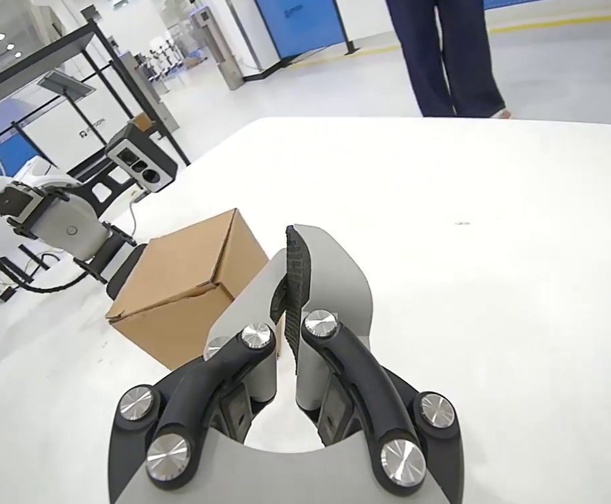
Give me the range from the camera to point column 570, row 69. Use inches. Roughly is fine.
~62 in
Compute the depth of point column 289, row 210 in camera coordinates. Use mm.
~362 mm
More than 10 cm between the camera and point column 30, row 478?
Yes
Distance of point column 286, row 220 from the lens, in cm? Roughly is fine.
~35 cm
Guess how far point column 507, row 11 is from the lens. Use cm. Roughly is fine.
~239 cm
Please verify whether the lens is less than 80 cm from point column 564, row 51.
No
